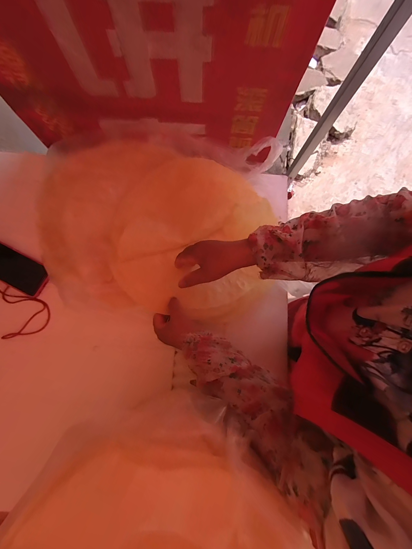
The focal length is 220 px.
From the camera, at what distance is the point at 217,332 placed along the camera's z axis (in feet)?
1.639

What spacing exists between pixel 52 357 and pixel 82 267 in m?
0.203

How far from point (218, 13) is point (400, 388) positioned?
505 mm

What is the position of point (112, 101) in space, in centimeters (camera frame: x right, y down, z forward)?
(-19.3, -35.8, 46.5)

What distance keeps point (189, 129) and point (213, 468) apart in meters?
0.620

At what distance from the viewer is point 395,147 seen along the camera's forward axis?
5.061 feet

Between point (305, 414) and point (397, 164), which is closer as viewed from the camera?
point (305, 414)

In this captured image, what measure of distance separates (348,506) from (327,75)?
220.3 centimetres

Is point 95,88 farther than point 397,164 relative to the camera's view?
No

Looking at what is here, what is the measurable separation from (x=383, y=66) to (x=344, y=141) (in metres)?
0.792

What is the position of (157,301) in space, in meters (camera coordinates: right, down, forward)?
(-0.095, 0.052, 0.441)

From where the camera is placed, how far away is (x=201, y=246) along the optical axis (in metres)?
0.380

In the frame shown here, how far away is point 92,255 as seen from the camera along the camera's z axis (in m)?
0.488

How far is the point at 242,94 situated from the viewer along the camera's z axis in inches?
17.41

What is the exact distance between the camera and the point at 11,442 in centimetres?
44.0

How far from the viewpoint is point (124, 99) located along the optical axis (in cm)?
45.8

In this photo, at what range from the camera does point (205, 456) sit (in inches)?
9.95

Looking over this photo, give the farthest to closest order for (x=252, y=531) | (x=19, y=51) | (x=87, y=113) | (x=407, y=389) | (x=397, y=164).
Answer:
(x=397, y=164), (x=87, y=113), (x=19, y=51), (x=252, y=531), (x=407, y=389)

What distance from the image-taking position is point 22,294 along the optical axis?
503mm

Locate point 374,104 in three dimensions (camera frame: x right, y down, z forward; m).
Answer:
(1.232, -1.245, 1.644)

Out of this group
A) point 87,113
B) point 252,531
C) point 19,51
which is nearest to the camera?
point 252,531

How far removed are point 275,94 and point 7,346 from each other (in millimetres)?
756

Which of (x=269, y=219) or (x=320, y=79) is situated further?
(x=320, y=79)
